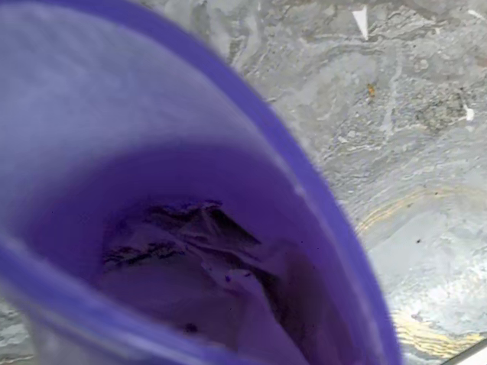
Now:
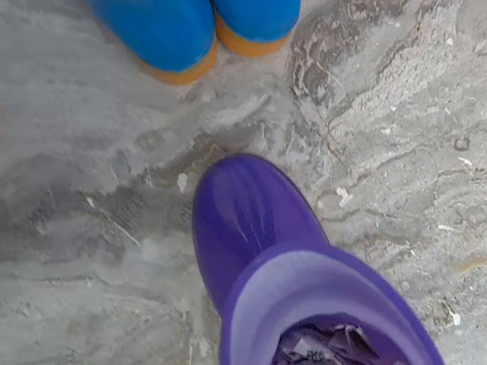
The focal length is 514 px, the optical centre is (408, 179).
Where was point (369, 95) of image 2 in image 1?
out of view
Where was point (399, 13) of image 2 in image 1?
out of view
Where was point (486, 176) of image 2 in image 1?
out of view
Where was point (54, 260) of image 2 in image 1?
out of view
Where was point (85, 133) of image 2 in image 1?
out of view
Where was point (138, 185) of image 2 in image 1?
out of view
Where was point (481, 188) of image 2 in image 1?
out of view
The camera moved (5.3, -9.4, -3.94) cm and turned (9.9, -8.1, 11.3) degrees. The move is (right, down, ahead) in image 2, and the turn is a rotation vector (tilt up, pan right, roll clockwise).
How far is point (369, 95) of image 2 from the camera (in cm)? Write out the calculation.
Same point in image 1: out of view, so can't triangulate
Depth by eye ≈ 41.5 cm
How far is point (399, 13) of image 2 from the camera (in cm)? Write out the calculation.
Same point in image 1: out of view, so can't triangulate
Depth by eye ≈ 43.4 cm
